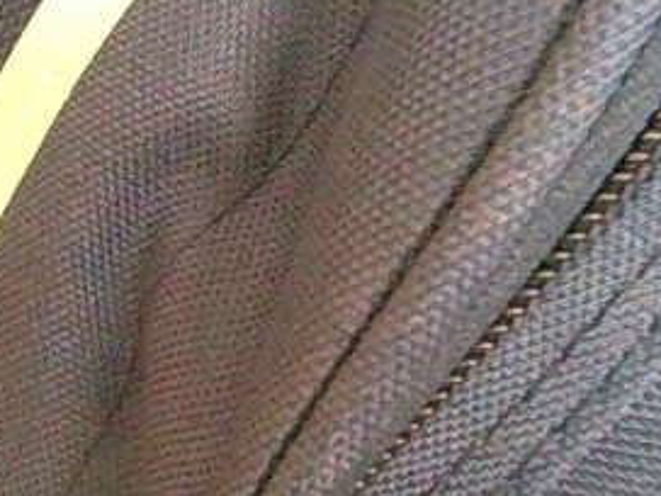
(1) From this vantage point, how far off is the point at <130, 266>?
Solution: It's about 105 mm away.
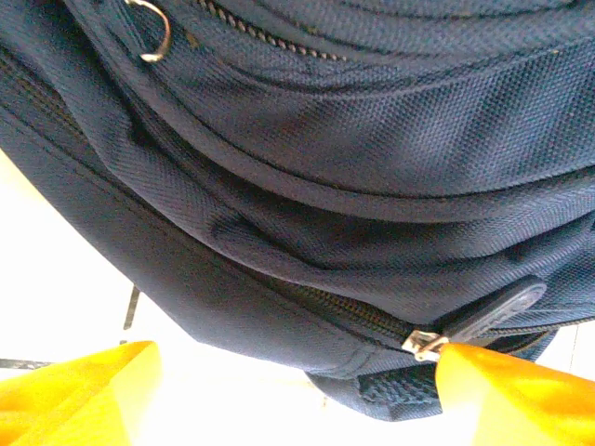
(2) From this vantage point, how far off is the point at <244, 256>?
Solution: It's about 95 mm away.
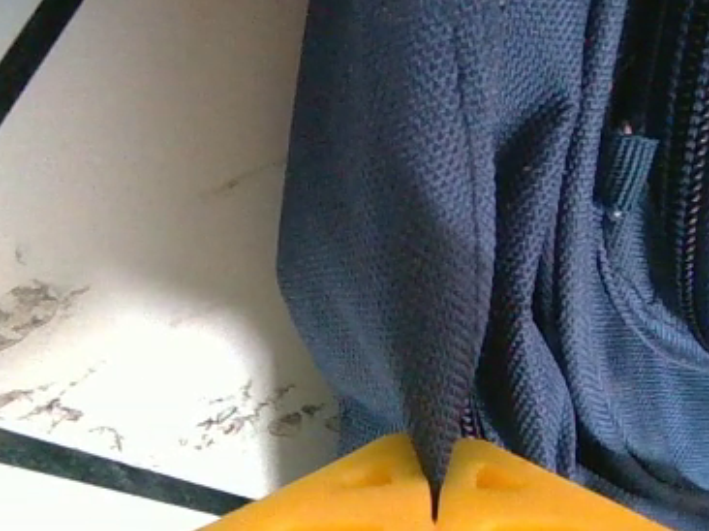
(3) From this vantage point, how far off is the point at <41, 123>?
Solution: It's about 94 mm away.
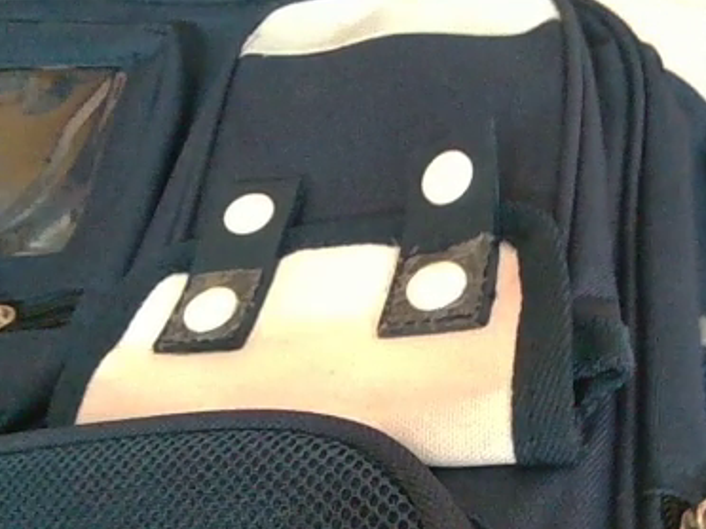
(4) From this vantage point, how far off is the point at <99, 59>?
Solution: It's about 315 mm away.
